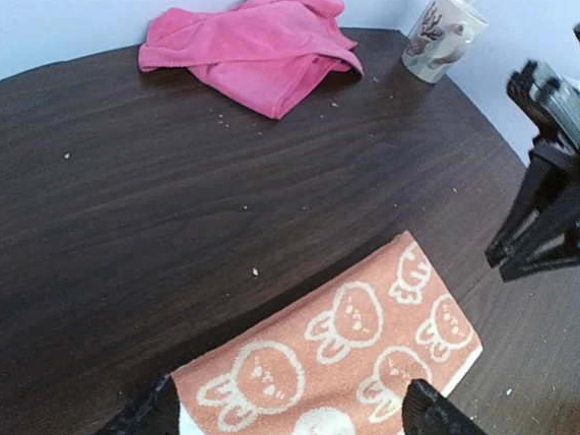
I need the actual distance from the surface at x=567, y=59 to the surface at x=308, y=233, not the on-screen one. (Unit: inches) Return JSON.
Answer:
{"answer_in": 22.0}
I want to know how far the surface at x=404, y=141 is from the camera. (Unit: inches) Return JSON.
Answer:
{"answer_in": 15.1}
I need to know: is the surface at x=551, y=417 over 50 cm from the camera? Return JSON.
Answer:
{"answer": false}
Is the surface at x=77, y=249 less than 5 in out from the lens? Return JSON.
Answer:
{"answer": false}
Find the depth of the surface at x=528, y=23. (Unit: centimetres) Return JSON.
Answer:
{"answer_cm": 43.9}
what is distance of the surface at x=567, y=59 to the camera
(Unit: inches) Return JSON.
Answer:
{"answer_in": 16.1}
